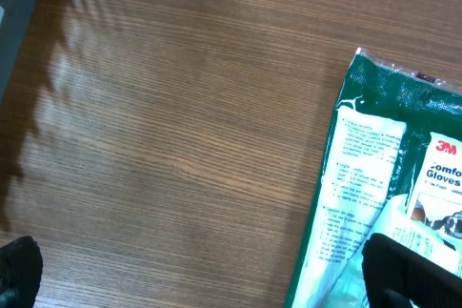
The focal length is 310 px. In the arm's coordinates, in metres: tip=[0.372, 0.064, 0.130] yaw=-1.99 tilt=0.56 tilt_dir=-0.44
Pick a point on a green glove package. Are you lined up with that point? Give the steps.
Green glove package: at (414, 148)
Where the gripper would land: (198, 207)
Error right in the image ~ 0.162 m
Error up in the image ~ 0.046 m
Image right, in the arm's axes = (cos(yaw), sin(yaw)) = (cos(-1.99), sin(-1.99)) = (-0.407, -0.913)
Image up, in the arm's axes = (-sin(yaw), cos(yaw)) = (0.913, -0.407)
Move = error right * image right + error up * image up = 0.162 * (-0.407, -0.913) + 0.046 * (0.913, -0.407) = (-0.024, -0.167) m
New position = tip + move = (0.372, 0.064) + (-0.024, -0.167) = (0.348, -0.103) m
Length of the move = sqrt((-0.024)**2 + (-0.167)**2) = 0.169 m
Lined up (within 0.02 m)? 0.169 >= 0.02, so no
